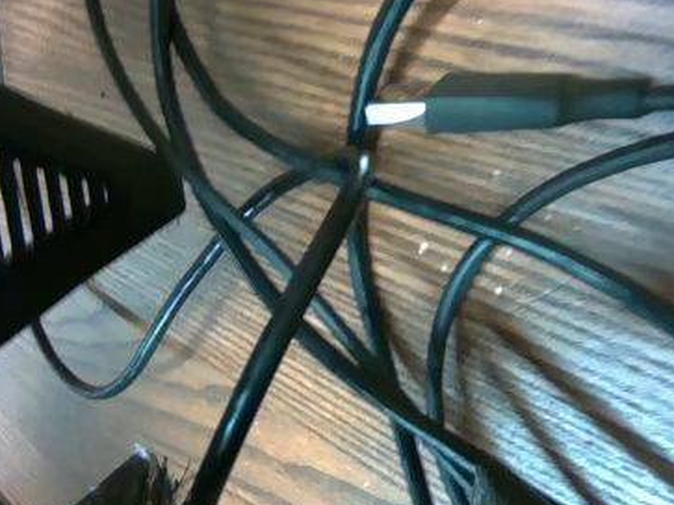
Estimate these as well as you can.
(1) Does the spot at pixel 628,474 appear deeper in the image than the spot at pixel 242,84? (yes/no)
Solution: No.
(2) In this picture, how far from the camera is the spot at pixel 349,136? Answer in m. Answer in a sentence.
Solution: Seen from the camera, the spot at pixel 349,136 lies at a depth of 0.144 m.
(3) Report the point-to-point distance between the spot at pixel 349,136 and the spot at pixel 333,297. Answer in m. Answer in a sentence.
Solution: The segment joining the spot at pixel 349,136 and the spot at pixel 333,297 has a length of 0.045 m.
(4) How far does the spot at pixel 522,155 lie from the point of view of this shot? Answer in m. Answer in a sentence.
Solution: The camera's distance to the spot at pixel 522,155 comes out to 0.123 m.
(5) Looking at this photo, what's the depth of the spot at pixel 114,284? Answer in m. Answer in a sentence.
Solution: The spot at pixel 114,284 is at a depth of 0.237 m.
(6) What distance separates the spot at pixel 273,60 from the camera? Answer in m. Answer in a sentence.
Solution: The distance from the camera to the spot at pixel 273,60 is 0.159 m.
